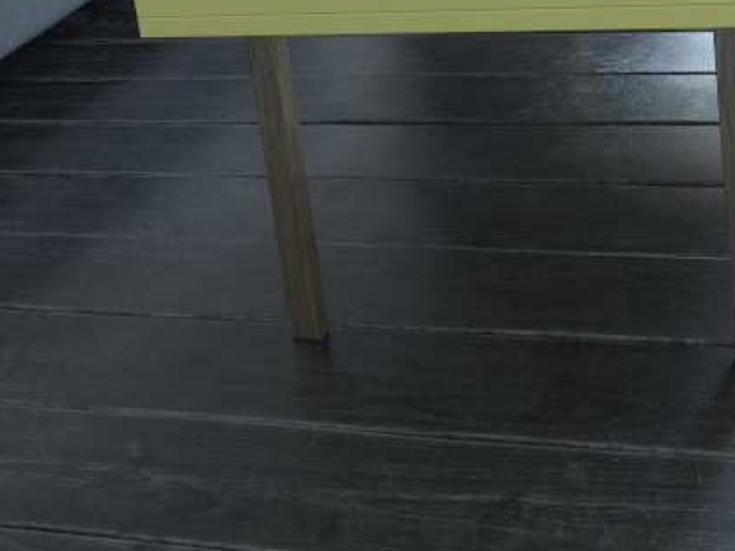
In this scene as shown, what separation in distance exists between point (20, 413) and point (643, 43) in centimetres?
109

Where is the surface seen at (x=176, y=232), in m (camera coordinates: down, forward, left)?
(-0.05, 1.83, 0.22)

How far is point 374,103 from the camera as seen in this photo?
2107mm

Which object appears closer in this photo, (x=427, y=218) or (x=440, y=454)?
(x=440, y=454)

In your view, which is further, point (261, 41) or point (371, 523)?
point (261, 41)

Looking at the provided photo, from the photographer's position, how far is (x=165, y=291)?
1.69 metres

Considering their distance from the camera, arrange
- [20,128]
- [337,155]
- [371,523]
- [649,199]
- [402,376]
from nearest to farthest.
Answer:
1. [371,523]
2. [402,376]
3. [649,199]
4. [337,155]
5. [20,128]

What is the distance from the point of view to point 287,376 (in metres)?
1.50

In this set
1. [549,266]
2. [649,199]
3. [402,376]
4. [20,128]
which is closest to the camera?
[402,376]

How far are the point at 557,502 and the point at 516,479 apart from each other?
5 centimetres

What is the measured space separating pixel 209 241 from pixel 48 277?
18 cm

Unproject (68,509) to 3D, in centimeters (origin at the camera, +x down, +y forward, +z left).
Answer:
(19, 136, 25)

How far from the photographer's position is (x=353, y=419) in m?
1.42

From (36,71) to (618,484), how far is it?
144 centimetres

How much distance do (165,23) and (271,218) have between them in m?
0.48

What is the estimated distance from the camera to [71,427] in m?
1.47

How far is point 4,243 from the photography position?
1853 millimetres

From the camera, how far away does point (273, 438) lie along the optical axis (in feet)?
4.63

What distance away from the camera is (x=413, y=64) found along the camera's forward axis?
88.1 inches

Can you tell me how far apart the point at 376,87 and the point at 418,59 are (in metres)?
0.12

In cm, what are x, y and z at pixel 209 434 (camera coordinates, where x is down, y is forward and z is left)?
(14, 143, 14)

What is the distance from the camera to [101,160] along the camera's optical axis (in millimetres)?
2059

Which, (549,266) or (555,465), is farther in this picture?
(549,266)
